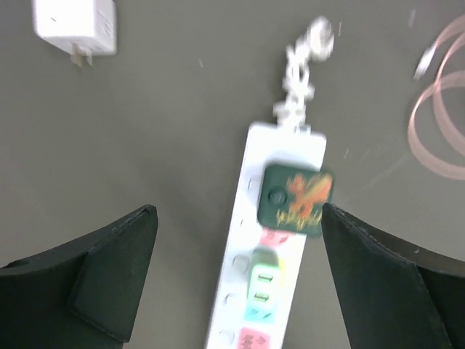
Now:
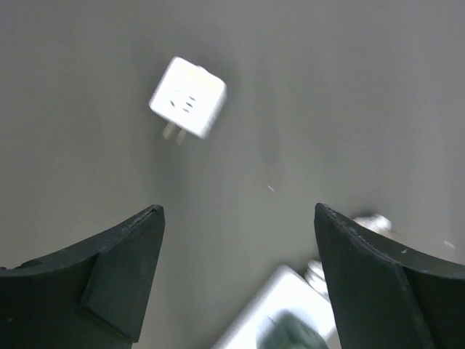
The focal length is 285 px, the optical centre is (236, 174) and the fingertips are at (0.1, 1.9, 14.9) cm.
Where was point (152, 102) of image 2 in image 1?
[37, 28]
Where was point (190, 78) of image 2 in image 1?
out of view
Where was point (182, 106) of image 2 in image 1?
[61, 17]
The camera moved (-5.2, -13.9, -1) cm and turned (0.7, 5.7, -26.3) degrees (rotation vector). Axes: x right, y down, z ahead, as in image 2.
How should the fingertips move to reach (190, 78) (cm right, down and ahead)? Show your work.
Match in image 1: out of view, so can't triangulate
Estimated depth ≈ 27.4 cm
Right of the camera = (x - centre x) * depth / focal length = (190 - 236) * 27.4 / 285 = -4.4 cm
Down from the camera = (y - centre y) * depth / focal length = (78 - 174) * 27.4 / 285 = -9.2 cm
Offset = (right, down, depth) - fingertips = (-4.4, -9.2, 27.4) - (0.1, 1.9, 14.9) = (-4.5, -11.1, 12.5) cm
Between the fingers? no
